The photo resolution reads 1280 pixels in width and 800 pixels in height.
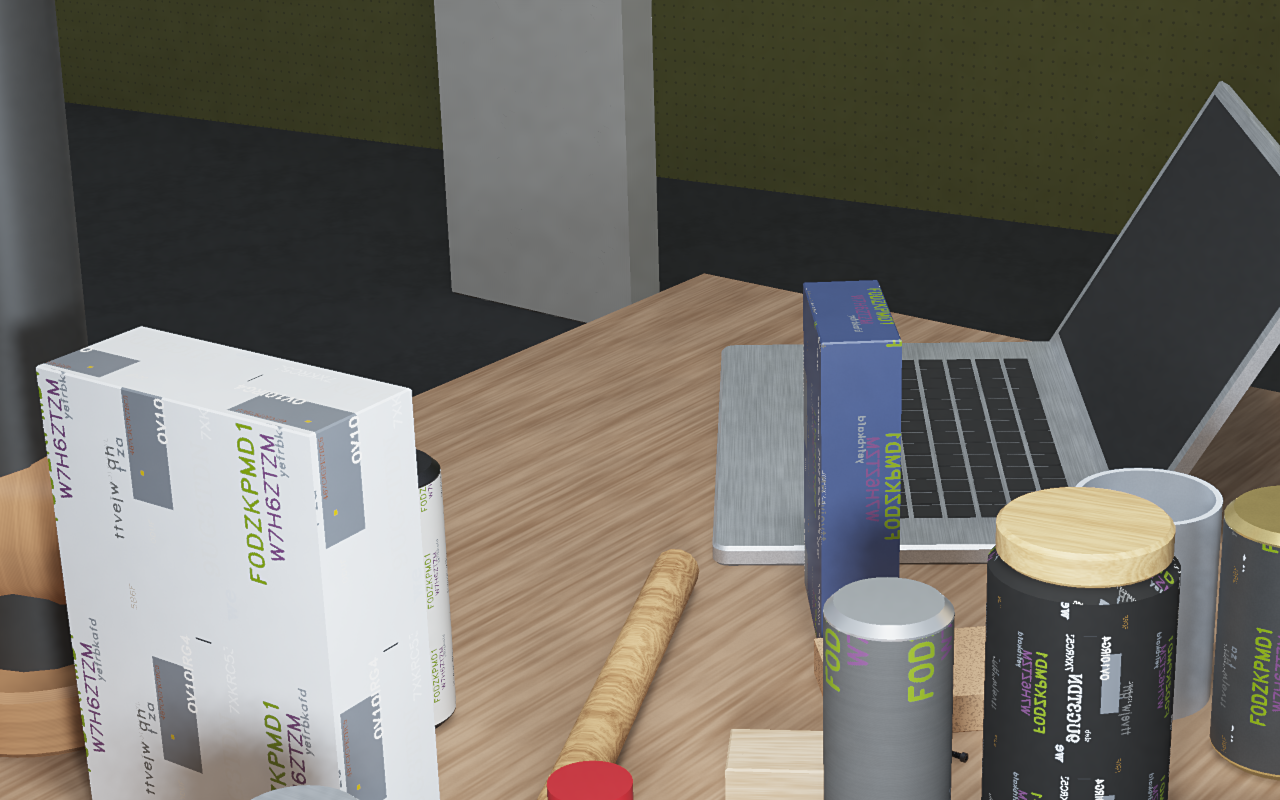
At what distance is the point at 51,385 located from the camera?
97.5 centimetres

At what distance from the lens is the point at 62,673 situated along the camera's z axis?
1.110 m

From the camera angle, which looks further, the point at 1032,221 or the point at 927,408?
the point at 1032,221

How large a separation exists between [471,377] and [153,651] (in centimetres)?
61.3

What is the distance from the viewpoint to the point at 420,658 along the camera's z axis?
976 mm

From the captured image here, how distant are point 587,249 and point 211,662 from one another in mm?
2703

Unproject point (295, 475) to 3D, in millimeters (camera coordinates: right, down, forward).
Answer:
(-135, 30, 904)

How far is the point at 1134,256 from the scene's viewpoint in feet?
4.915

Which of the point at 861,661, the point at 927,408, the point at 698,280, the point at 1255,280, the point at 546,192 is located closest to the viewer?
the point at 861,661

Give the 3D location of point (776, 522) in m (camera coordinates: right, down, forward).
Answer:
(0.078, 0.070, 1.309)

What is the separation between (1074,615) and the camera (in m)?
0.929

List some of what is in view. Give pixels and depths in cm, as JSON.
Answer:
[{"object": "box", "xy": [850, 438], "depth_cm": 112.6}, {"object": "jar", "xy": [1080, 648], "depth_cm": 93.3}]

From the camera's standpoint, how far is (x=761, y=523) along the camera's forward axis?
130.8 cm

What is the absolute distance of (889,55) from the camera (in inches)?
164.98

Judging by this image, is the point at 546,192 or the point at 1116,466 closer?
the point at 1116,466

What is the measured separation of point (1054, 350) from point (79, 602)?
0.773 m

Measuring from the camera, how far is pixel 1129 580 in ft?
3.043

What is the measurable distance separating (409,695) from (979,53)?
10.785 ft
